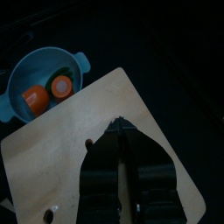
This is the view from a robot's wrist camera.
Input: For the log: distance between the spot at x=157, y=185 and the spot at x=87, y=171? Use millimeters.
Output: They're about 38 millimeters apart.
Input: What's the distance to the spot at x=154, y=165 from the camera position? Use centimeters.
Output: The depth is 7.4 centimeters.
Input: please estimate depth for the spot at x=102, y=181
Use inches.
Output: It's 2.8 inches away.
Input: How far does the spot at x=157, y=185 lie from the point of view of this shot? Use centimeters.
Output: Around 7.2 centimeters.
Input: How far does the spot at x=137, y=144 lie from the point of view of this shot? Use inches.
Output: Estimated at 3.6 inches.
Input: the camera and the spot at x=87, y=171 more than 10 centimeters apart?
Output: No
